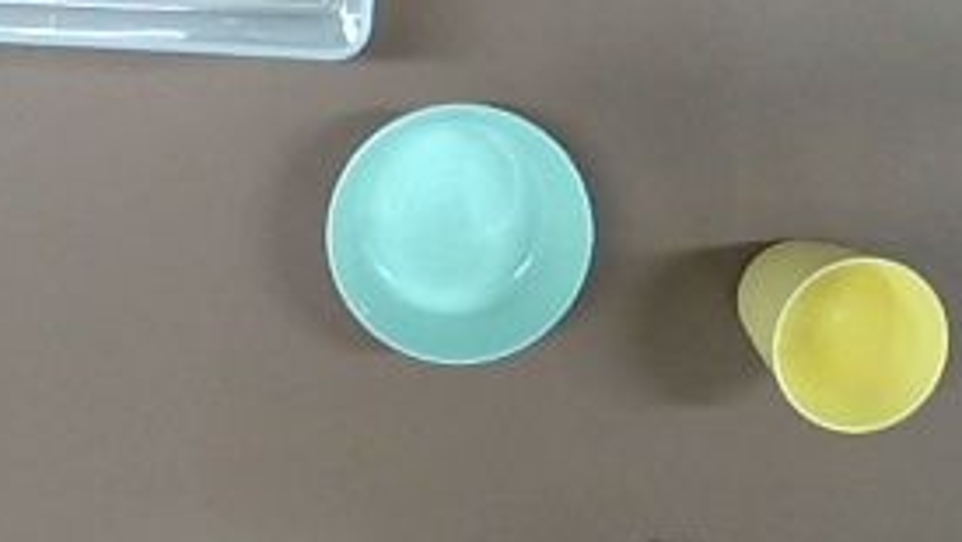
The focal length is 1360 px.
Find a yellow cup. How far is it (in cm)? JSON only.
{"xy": [851, 333], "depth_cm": 62.5}
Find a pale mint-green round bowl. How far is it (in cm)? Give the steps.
Pixel: (463, 236)
Opposite edges: (327, 234), (592, 234)
Size in the image = 592 - 327 = 265 px
Actual size ~ 12.3 cm
Distance from the camera = focal length * actual size / size in the image = 1360 * 12.3 / 265 = 63.1 cm
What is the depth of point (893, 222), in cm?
65.6
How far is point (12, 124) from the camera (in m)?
0.646
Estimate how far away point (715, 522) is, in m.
0.676
